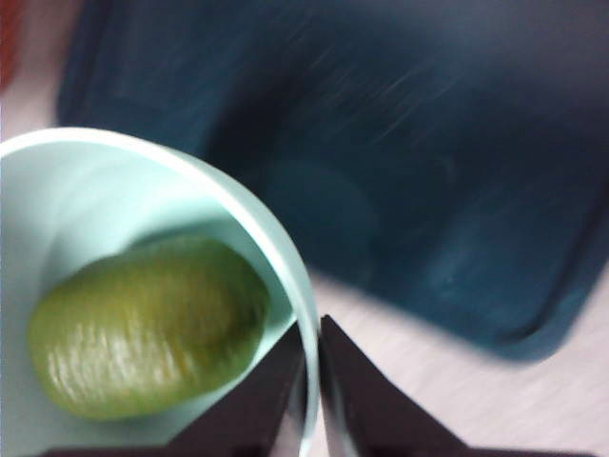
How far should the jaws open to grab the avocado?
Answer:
4.6 cm
